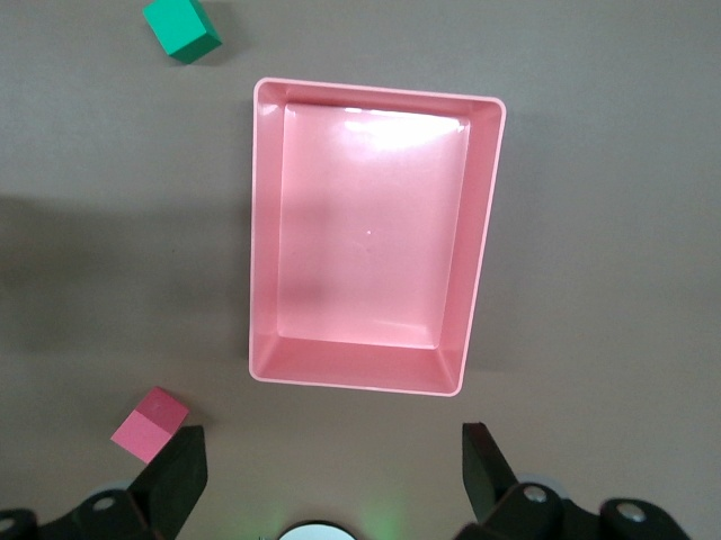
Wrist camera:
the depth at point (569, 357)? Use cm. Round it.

In this image, the depth of point (569, 357) is roughly 59 cm.

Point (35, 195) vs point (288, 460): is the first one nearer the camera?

Yes.

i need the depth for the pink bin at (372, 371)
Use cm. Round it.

Along the camera's viewing axis, the pink bin at (372, 371) is 53 cm out.

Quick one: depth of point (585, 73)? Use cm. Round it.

In this image, the depth of point (585, 73) is roughly 50 cm.

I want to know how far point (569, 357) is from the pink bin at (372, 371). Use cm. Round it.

The distance from point (569, 357) to the pink bin at (372, 371) is 28 cm.

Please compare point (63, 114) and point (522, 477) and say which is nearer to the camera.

Checking point (63, 114) against point (522, 477), the one with less depth is point (63, 114).

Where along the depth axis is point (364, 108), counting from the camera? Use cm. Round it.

Relative to the camera, point (364, 108) sits at a depth of 51 cm.

